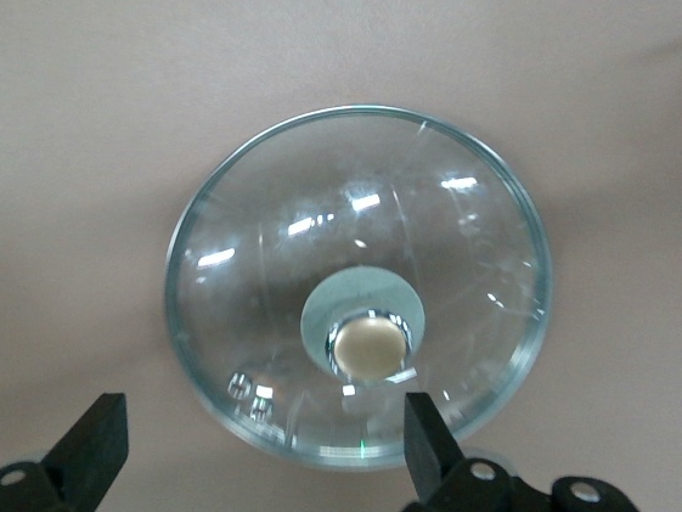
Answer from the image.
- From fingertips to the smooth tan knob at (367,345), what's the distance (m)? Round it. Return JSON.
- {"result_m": 0.09}
